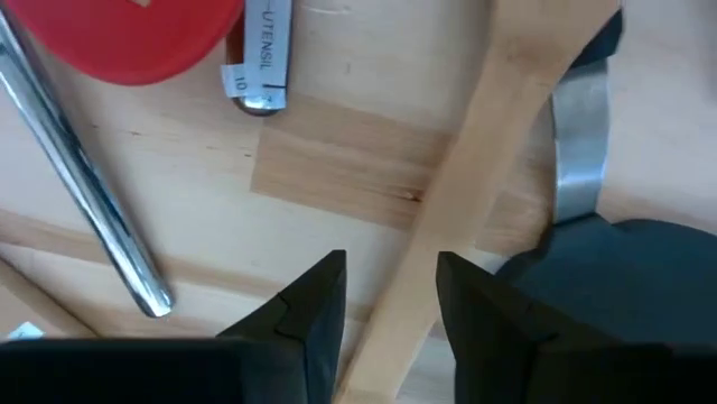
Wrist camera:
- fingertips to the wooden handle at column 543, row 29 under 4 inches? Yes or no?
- yes
